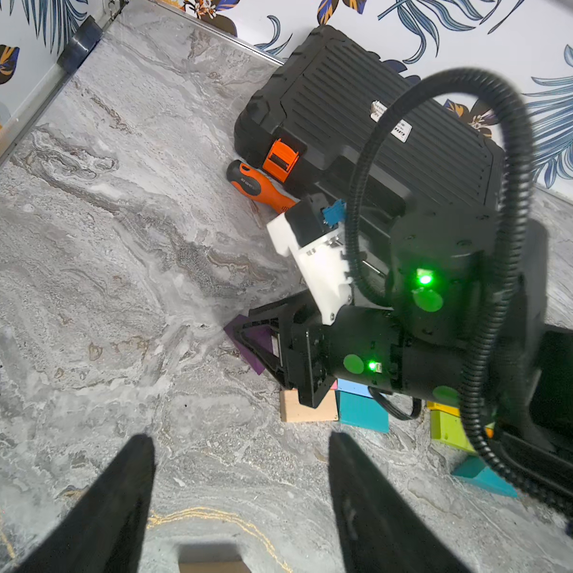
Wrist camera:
<question>Under 20 cm from my fingertips to the orange-handled screwdriver? Reply YES or NO.</question>
<answer>NO</answer>
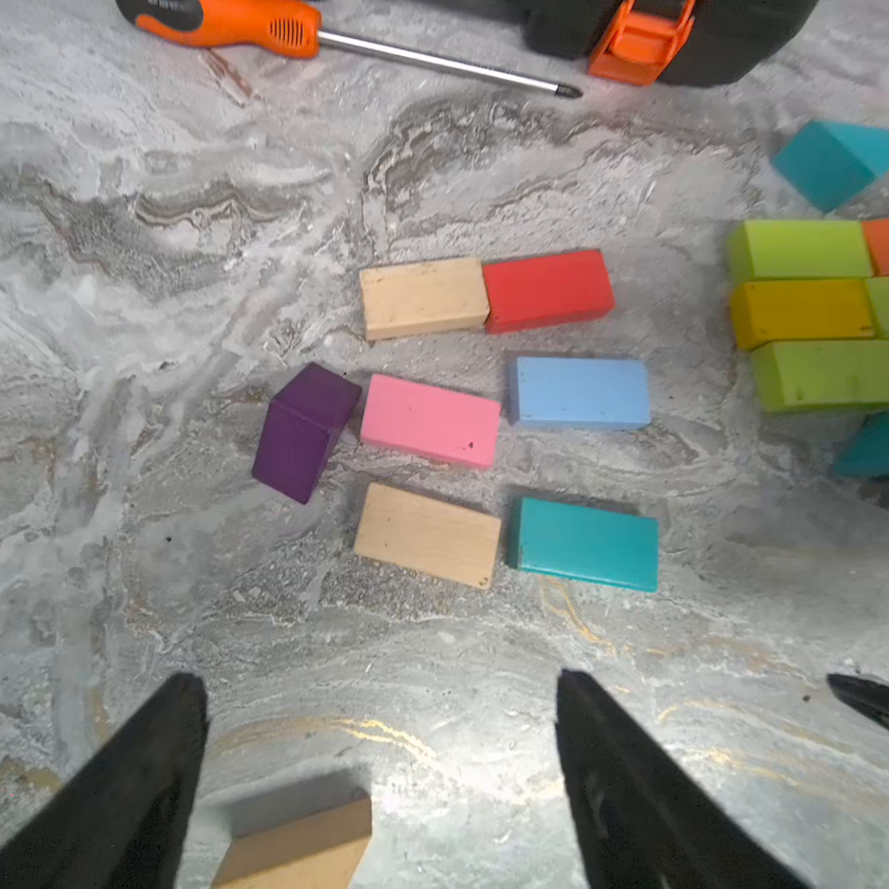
<question>Under 30 cm from my fingertips to the teal building block seen at (568,541)? Reply YES or NO.</question>
<answer>YES</answer>
